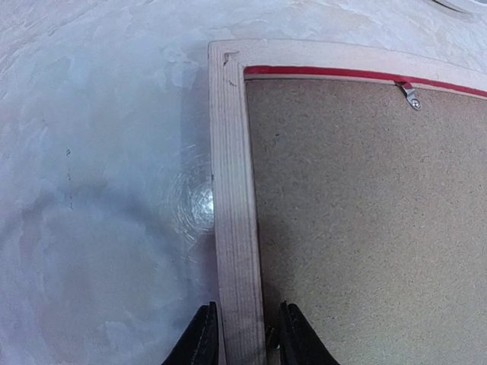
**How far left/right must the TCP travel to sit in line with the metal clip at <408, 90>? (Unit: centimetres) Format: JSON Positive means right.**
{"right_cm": 8.6}

